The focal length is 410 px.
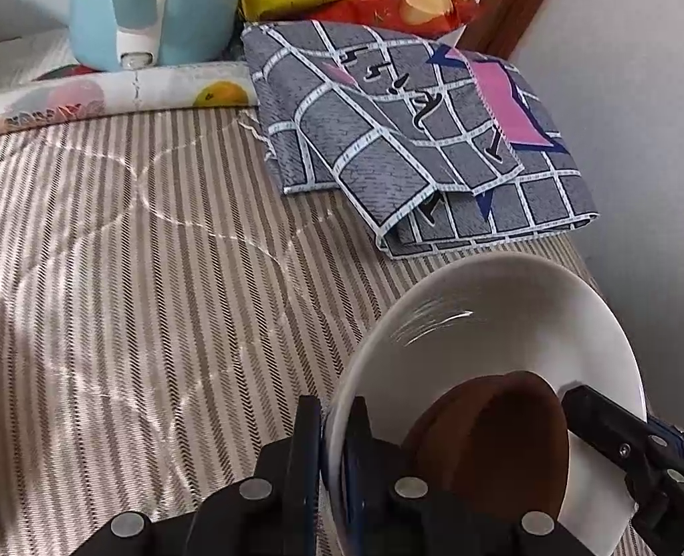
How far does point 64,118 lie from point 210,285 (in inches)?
6.54

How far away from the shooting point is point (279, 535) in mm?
65

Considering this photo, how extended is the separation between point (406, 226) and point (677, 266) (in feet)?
1.07

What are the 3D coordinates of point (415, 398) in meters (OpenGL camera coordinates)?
(0.024, -0.038, -0.127)

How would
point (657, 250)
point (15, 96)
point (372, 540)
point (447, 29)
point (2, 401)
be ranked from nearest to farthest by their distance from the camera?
1. point (372, 540)
2. point (2, 401)
3. point (15, 96)
4. point (447, 29)
5. point (657, 250)

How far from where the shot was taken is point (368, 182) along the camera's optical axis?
20.0 cm

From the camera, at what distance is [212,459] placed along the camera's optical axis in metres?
0.15

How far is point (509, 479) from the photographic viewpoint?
11.5cm

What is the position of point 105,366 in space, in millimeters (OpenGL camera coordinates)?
(-105, -38, -159)

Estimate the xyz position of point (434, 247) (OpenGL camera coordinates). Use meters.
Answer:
(0.059, 0.020, -0.259)

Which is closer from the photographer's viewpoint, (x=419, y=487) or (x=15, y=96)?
(x=419, y=487)

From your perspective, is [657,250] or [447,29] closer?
[447,29]

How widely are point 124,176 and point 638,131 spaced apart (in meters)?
0.48

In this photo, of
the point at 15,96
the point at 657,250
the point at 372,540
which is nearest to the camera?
the point at 372,540

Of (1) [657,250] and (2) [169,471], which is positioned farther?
(1) [657,250]

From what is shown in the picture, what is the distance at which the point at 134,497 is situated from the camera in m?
0.13

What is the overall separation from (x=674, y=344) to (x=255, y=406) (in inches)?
17.02

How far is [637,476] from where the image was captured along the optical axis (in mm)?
98

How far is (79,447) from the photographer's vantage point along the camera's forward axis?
0.14 meters

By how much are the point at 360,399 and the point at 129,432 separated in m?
0.11

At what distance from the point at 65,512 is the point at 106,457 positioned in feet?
0.11

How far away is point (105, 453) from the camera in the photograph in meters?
0.14

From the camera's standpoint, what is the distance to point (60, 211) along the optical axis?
0.624 ft
